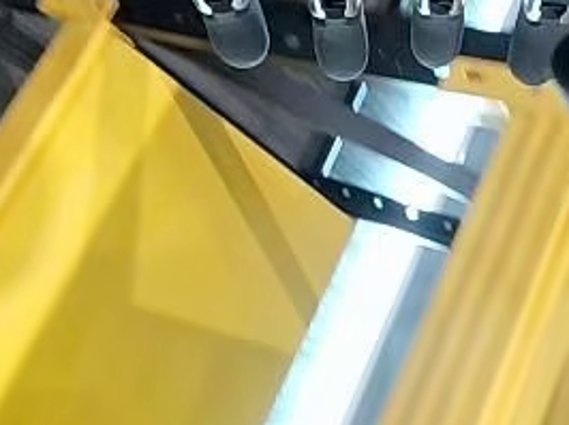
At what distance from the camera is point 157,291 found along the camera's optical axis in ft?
1.72

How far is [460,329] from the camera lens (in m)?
0.22

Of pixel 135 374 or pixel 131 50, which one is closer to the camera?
pixel 131 50

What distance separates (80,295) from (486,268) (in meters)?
0.32

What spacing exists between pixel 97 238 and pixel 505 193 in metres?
0.31

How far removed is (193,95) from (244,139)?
7.2cm

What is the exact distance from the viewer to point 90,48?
0.43 metres

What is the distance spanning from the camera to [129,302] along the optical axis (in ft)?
1.65

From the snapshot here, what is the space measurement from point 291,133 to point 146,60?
15.57 inches

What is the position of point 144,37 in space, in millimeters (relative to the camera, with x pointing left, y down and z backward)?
(84, -107, -424)

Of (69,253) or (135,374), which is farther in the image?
(135,374)

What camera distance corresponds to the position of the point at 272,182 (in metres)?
0.62

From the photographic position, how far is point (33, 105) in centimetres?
43.3

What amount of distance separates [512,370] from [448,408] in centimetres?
2.4

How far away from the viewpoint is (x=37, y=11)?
0.52 m

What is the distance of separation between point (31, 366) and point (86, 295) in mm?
54

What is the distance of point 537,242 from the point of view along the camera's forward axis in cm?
21.8

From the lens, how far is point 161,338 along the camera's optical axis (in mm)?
542

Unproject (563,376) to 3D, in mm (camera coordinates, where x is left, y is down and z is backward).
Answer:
(-117, 70, -270)

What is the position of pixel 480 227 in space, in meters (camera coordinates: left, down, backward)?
(-0.070, 0.005, -0.232)
